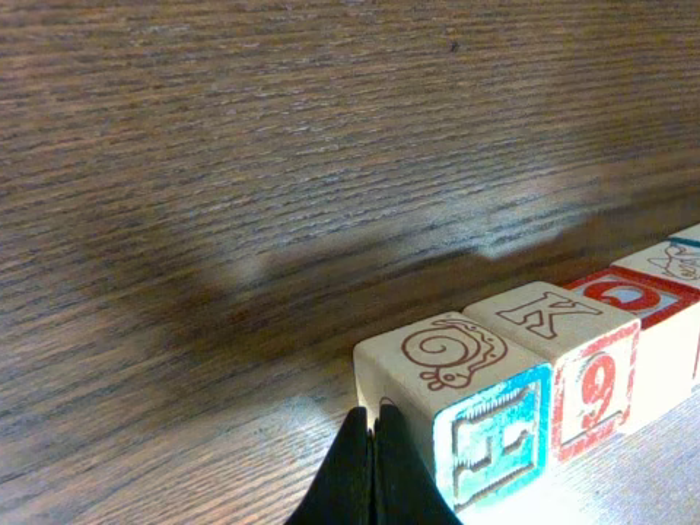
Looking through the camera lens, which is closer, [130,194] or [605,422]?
[130,194]

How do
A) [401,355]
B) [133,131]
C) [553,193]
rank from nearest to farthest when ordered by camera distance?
[133,131], [401,355], [553,193]

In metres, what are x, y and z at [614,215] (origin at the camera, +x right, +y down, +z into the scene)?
(0.081, -0.015, 0.140)

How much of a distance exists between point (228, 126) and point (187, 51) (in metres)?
0.01

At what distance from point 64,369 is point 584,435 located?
0.344 feet

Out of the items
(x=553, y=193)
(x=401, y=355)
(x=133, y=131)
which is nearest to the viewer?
(x=133, y=131)

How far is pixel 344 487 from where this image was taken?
0.07 metres

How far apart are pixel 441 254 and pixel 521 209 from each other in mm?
27

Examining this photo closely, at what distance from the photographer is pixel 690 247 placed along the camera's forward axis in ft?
0.49

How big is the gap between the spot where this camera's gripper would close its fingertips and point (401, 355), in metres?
0.02

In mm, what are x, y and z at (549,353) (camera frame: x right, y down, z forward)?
(41, 19, 95)

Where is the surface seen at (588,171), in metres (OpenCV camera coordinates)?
(0.067, -0.026, 0.130)

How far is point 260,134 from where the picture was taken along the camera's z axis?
8.7cm

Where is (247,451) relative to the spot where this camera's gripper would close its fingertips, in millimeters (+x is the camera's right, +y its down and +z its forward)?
(-27, 7, 8)

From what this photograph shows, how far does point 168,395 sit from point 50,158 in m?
0.05

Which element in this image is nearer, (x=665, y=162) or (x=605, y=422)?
(x=605, y=422)

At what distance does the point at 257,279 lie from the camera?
94 millimetres

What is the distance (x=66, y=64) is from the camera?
0.07m

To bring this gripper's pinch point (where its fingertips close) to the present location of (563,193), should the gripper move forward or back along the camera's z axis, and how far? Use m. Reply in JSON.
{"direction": "forward", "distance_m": 0.032}

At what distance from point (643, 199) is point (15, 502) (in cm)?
17.4

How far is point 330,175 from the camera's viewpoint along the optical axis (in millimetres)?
95

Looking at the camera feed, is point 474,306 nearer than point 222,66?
No

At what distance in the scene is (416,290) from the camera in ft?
0.37

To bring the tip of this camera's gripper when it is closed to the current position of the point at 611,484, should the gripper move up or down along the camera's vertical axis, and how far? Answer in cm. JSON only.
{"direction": "down", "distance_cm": 5.5}

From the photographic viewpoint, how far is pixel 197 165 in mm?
84

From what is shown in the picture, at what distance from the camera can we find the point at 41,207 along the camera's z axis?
75 millimetres
